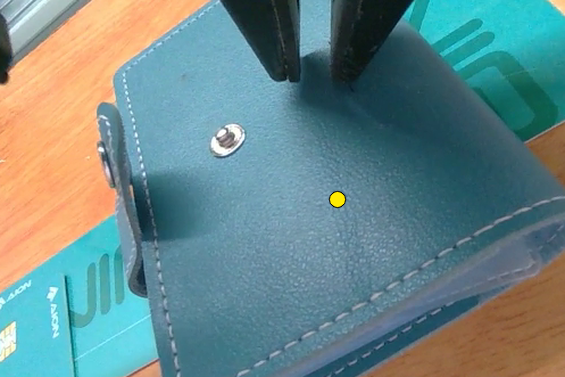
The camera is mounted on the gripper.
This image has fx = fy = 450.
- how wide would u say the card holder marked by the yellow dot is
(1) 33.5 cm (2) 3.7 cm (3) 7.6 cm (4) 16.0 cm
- 3
